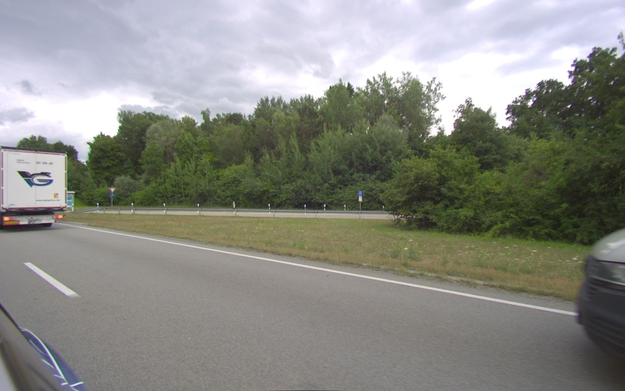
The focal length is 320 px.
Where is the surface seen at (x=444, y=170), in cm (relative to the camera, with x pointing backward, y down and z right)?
(-1909, -139, 807)

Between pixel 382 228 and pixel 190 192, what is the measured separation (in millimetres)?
44941

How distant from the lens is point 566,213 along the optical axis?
46.9 feet

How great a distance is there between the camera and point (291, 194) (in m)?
46.2

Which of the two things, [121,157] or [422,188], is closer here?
[422,188]

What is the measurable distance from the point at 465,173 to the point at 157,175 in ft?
216

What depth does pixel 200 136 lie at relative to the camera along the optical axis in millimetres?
69803

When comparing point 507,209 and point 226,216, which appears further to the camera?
point 226,216

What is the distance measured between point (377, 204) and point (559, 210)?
90.0 ft

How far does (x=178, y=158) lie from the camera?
67823 millimetres

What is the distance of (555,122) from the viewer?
58337 millimetres

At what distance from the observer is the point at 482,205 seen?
54.8 ft

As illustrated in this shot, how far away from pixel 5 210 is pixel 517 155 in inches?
1960

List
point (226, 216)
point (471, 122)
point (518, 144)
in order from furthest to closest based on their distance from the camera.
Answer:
point (518, 144), point (471, 122), point (226, 216)

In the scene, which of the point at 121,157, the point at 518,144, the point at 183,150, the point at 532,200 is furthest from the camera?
the point at 121,157

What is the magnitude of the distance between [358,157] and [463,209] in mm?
28995

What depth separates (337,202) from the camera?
4395 cm

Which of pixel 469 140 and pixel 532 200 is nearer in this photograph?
pixel 532 200

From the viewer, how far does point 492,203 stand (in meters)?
18.7

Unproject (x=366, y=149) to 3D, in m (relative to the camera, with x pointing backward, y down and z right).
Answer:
(-44.58, -6.06, 8.01)

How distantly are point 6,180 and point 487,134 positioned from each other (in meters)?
43.6

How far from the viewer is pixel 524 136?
51711mm

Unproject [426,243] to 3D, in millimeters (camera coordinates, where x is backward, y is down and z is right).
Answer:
(-14368, 2116, 5255)
